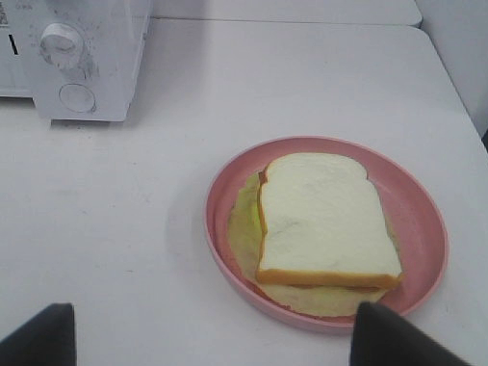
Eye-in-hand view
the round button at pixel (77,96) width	4 cm
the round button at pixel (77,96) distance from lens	49 cm
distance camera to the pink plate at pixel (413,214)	45 cm
